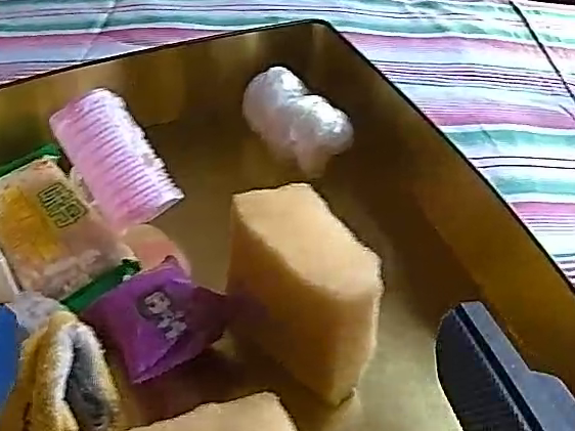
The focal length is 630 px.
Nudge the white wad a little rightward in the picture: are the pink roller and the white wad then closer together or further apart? Further apart
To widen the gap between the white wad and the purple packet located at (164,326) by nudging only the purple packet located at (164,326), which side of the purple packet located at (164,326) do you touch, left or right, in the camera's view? Right
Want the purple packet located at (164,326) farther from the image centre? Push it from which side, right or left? Right
